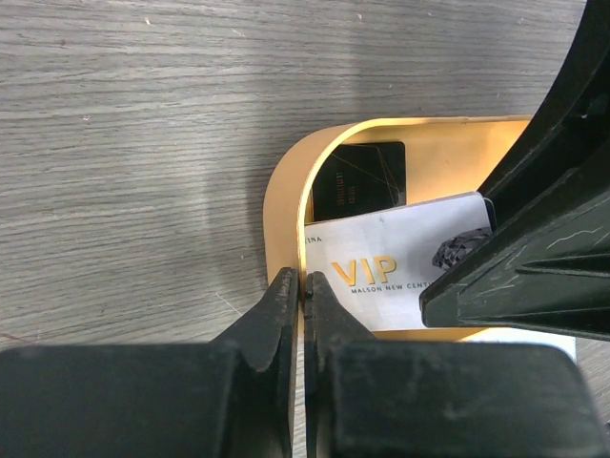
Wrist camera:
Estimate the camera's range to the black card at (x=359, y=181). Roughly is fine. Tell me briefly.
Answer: 19 cm.
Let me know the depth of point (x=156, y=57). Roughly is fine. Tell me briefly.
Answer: 15 cm.
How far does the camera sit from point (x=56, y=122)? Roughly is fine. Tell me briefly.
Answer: Roughly 14 cm.
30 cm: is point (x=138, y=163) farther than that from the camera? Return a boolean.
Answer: False
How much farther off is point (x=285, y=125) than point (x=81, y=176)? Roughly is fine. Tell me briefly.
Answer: 3 cm.
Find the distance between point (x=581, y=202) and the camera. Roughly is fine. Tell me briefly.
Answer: 11 cm from the camera.
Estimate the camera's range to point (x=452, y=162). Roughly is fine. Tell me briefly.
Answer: The depth is 21 cm.
